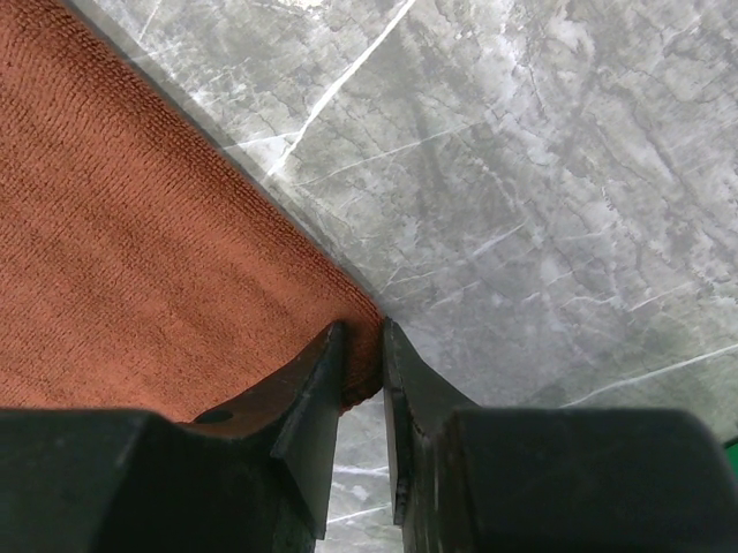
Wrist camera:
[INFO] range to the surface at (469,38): 5 inches
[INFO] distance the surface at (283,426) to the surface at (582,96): 4 inches
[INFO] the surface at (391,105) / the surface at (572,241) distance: 3 inches
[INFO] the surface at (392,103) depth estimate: 5 inches
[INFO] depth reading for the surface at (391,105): 5 inches
